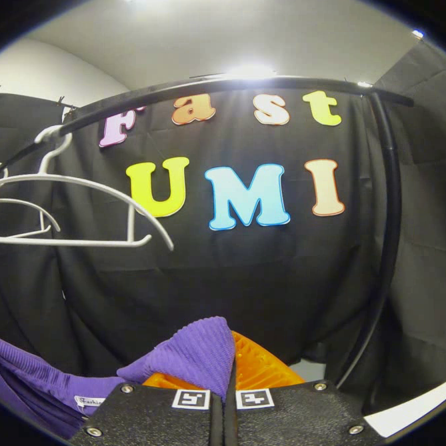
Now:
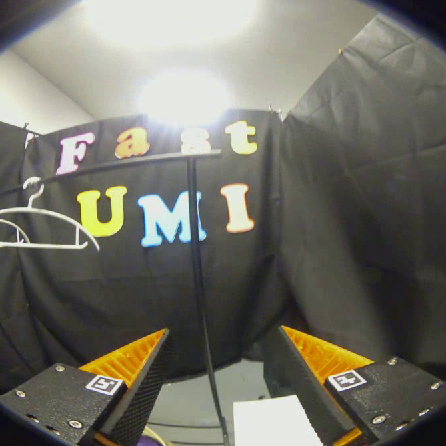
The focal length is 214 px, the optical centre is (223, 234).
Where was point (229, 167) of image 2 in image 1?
[313, 139]
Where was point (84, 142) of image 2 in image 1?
[132, 109]
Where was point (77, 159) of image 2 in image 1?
[125, 127]
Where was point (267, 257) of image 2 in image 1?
[352, 248]
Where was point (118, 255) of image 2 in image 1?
[178, 241]
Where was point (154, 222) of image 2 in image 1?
[226, 200]
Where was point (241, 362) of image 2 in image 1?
[301, 363]
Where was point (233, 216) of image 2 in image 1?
[320, 196]
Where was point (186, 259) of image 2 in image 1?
[264, 246]
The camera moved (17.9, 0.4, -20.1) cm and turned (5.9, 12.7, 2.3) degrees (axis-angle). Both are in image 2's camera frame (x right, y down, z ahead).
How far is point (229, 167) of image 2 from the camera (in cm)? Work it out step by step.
In image 1: (313, 139)
Lens distortion: too large to triangulate
Depth: about 123.9 cm
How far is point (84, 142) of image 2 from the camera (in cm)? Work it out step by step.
In image 1: (132, 109)
Lens distortion: too large to triangulate
Depth: about 110.0 cm
